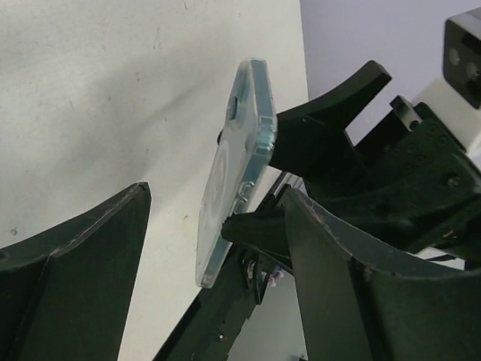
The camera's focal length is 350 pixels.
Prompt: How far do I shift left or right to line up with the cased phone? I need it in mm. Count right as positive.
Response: +10

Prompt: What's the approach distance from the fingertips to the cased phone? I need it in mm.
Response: 20

